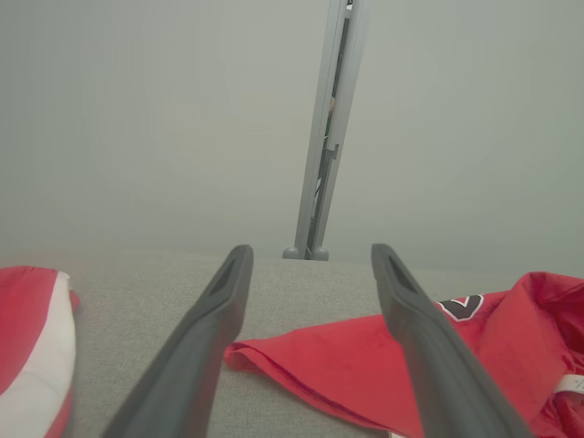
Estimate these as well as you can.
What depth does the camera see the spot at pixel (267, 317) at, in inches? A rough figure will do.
Approx. 12 in.
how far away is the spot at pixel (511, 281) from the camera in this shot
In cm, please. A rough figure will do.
Approx. 46 cm.
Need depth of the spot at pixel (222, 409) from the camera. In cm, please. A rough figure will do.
Approx. 21 cm.
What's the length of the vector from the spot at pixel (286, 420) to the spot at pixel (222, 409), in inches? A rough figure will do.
Approx. 2 in.
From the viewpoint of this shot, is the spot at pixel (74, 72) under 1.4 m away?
Yes.
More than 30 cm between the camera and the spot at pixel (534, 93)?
Yes.
